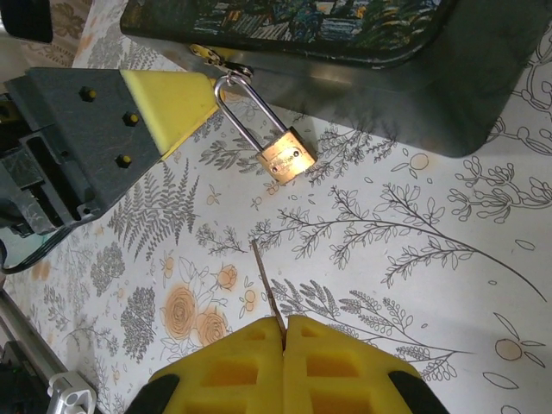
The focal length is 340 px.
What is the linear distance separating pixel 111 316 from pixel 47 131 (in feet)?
0.802

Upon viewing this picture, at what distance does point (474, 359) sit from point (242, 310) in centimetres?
13.4

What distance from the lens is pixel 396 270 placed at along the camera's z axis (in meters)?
0.164

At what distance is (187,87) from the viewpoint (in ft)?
0.529

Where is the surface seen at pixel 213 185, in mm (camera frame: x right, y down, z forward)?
(-52, -17, 270)

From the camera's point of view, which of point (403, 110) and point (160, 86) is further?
point (160, 86)

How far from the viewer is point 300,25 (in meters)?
0.120

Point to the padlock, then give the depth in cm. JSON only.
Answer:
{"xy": [286, 157], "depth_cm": 20.1}

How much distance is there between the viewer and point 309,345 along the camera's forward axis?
0.073 metres

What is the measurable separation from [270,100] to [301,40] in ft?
0.378

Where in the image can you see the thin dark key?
(268, 285)

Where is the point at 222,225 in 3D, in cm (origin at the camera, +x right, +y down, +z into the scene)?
(-4.2, 1.4, 25.3)

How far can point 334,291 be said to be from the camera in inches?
7.19

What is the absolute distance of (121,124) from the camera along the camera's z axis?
143 mm

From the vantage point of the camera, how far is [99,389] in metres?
0.309

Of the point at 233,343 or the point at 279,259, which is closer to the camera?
the point at 233,343

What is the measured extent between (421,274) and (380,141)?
7.4 cm

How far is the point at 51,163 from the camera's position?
0.145 m

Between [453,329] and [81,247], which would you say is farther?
[81,247]
